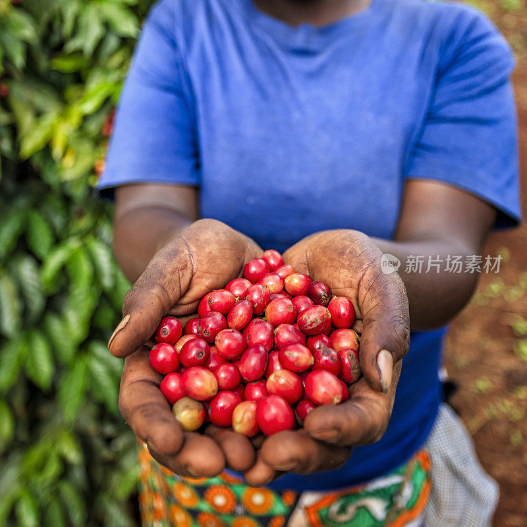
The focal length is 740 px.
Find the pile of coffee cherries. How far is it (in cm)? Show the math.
Pixel: (258, 351)
Endpoints: (161, 387), (353, 319)
Size in the image = √((353 − 161)² + (387 − 319)²) = 204 px
True size ≈ 12.0 cm
Distance from the camera = focal length × true size / size in the image = 740 × 12.0 / 204 = 43.5 cm
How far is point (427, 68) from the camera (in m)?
0.52
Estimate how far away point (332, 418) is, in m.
0.36
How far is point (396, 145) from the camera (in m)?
0.52
